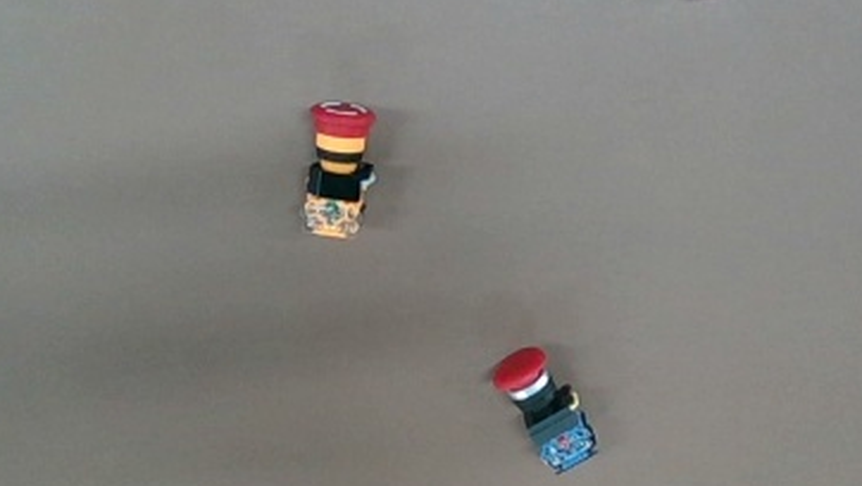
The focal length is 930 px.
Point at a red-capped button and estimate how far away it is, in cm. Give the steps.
Pixel: (527, 365)
Edges: (493, 383), (546, 357)
Apparent size = √((546 - 493)² + (383 - 357)²) = 59 px
Physical size ≈ 3.8 cm
Depth = focal length · physical size / apparent size = 930 · 3.8 / 59 = 59.9 cm
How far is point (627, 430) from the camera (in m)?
0.62
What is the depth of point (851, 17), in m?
0.55
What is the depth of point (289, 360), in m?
0.60
